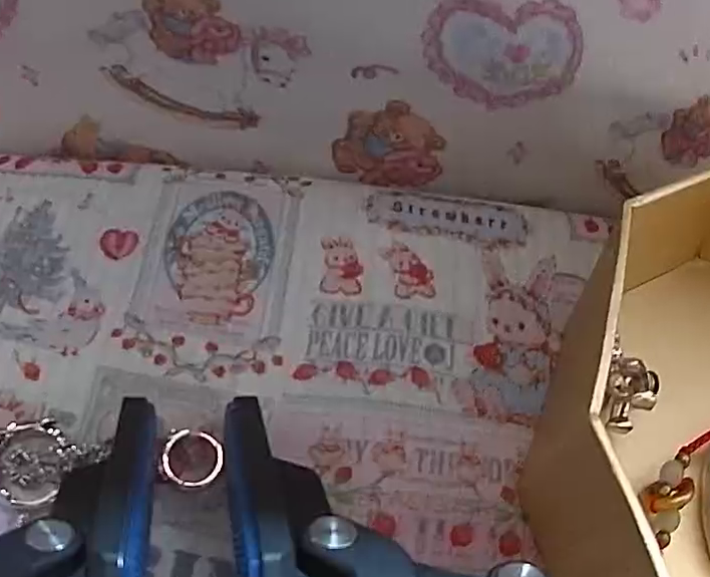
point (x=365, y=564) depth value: 7.6 centimeters
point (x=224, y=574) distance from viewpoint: 11.1 centimeters
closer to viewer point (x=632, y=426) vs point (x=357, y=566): point (x=357, y=566)
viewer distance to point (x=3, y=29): 12.7 centimeters
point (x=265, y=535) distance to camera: 8.1 centimeters
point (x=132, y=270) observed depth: 14.7 centimeters
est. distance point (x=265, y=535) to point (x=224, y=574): 4.0 centimeters
